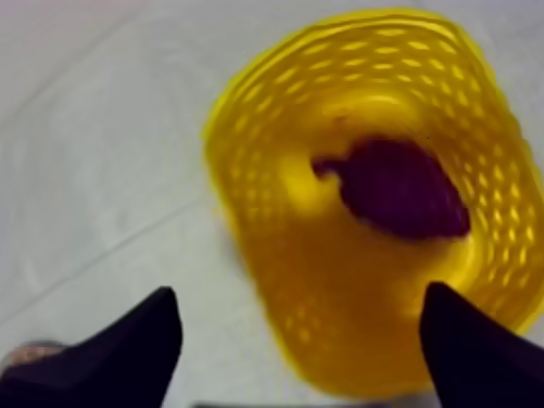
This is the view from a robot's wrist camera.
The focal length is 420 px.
depth to the surface at column 60, row 43 = 40.4 cm
proximity winner the surface at column 400, row 282 vs the surface at column 60, row 165 = The surface at column 400, row 282
the surface at column 60, row 43 ↔ the surface at column 12, row 192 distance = 17.2 cm
lens-to-surface at column 202, row 331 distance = 35.3 cm
